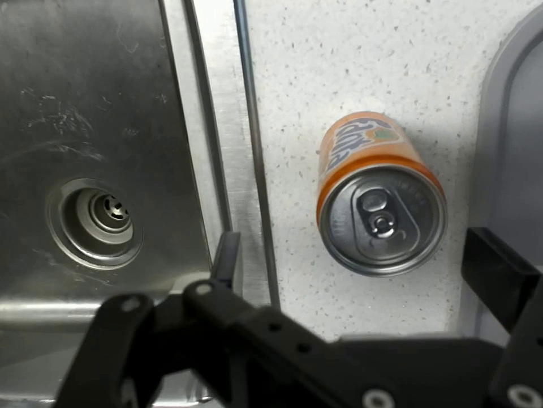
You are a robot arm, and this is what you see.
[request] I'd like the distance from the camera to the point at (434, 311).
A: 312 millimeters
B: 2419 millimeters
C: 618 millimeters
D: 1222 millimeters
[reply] A
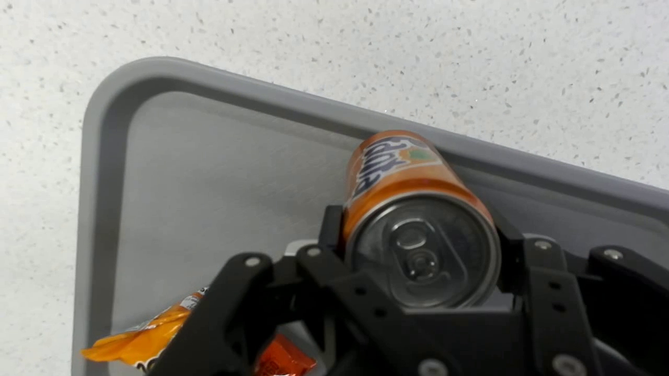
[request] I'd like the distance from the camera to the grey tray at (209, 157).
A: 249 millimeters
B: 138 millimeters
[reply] A
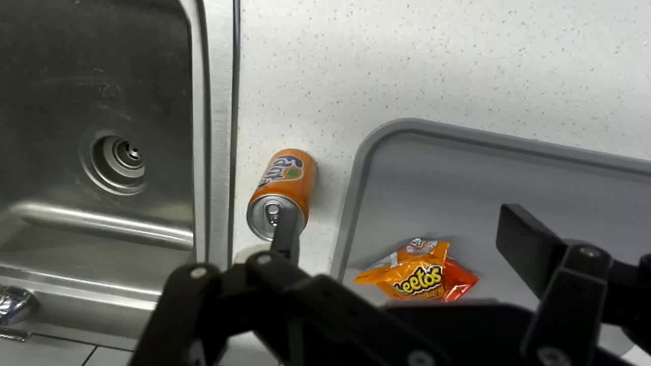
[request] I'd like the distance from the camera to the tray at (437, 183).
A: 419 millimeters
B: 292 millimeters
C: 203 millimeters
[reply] A
